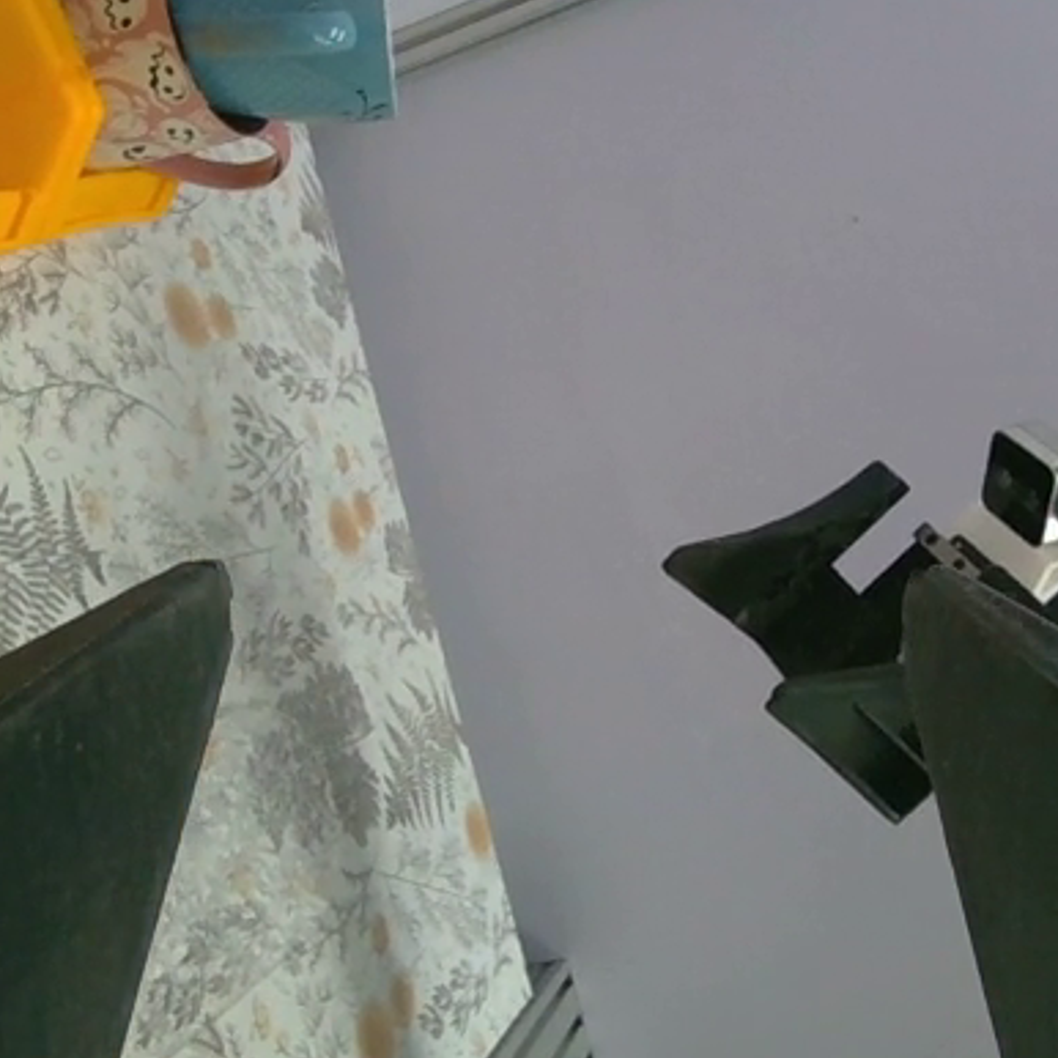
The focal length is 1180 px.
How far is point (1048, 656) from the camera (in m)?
0.11
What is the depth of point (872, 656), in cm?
51.2
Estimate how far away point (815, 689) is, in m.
0.43
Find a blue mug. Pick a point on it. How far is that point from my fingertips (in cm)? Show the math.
Where the fingertips would meet: pixel (567, 581), depth ~ 14.9 cm
Blue mug: pixel (275, 1), depth ~ 47.7 cm
Ahead = object depth - fingertip depth = 47.7 - 14.9 = 32.8 cm
Right of the fingertips ~ -12.4 cm
Down from the fingertips ~ -19.4 cm
Distance = sqrt(ahead**2 + right**2 + down**2) = sqrt(32.8**2 + (-12.4)**2 + (-19.4)**2) = 40.1 cm
